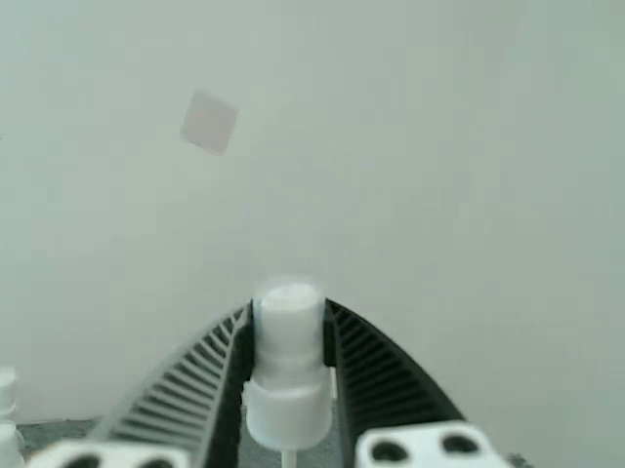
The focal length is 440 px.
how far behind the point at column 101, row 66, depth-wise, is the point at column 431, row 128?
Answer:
28.9 cm more distance.
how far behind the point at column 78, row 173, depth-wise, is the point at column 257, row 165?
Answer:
11.4 cm more distance.
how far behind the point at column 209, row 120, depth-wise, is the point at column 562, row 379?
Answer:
14.4 cm more distance.
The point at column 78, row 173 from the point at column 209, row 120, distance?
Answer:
I get 15.3 cm.
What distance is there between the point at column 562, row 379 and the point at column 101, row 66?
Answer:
That's roughly 73.4 cm.
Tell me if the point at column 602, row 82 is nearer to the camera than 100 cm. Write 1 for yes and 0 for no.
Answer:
1
